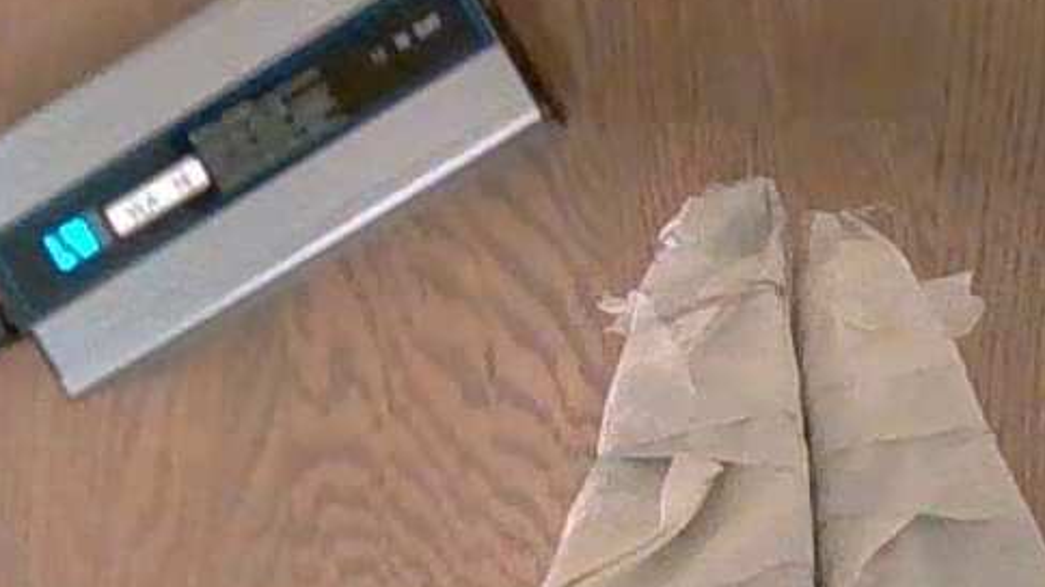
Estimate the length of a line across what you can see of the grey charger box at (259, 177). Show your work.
Real size ≈ 10.4 cm
Opposite edges: (169, 28), (308, 259)
Size in the image = √((308 − 169)² + (259 − 28)²) = 270 px
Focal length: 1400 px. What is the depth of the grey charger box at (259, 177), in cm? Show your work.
Depth = focal length × real size ÷ size in the image = 1400 × 10.4 ÷ 270 = 53.9 cm
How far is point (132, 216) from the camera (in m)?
0.545
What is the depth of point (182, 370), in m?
0.603
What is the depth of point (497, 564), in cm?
59.8
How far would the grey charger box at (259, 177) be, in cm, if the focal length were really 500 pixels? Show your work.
Depth = focal length × real size ÷ size in the image = 500 × 10.4 ÷ 270 = 19.3 cm
